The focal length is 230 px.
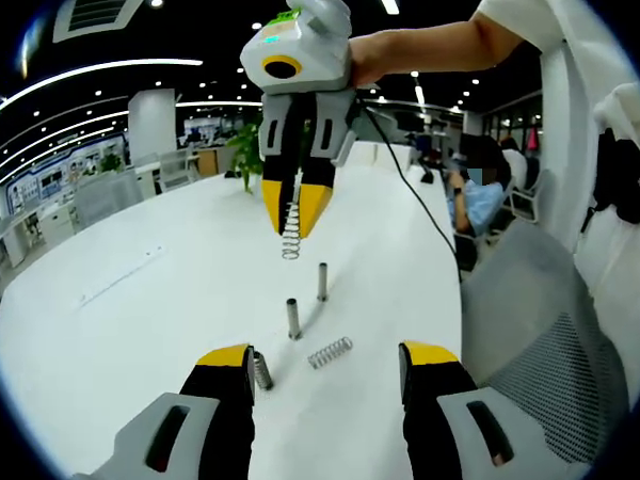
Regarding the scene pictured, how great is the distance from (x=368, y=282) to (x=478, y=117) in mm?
6414

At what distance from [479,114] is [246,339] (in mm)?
6655

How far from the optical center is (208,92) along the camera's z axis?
464.3 centimetres

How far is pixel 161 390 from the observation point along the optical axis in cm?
16.4

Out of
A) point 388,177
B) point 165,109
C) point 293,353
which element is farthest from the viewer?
point 165,109

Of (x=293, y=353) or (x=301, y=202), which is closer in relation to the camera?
(x=301, y=202)

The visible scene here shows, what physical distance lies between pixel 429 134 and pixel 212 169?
4.731 meters

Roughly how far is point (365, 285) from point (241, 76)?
617.7 centimetres

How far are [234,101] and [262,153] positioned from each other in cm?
685.0

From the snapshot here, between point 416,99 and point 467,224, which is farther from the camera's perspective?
point 416,99

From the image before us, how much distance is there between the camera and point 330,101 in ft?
0.527

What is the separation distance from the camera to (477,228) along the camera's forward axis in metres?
0.882

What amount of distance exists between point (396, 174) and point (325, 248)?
95.1cm

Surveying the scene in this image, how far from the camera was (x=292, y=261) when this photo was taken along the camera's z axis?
41.3cm

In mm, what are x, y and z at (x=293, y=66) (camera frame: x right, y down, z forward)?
(-18, -119, 121)

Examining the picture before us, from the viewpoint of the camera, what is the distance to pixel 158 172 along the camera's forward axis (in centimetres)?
231.0

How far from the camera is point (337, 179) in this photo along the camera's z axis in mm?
1029

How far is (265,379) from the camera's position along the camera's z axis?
185 mm

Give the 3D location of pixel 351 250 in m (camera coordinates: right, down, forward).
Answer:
(0.064, 0.020, 0.455)

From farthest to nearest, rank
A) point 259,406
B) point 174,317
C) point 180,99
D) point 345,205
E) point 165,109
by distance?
1. point 180,99
2. point 165,109
3. point 345,205
4. point 174,317
5. point 259,406

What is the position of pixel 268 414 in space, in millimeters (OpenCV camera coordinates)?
(-51, 169, 167)

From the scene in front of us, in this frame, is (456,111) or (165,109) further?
(456,111)

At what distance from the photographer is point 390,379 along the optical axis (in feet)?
0.670
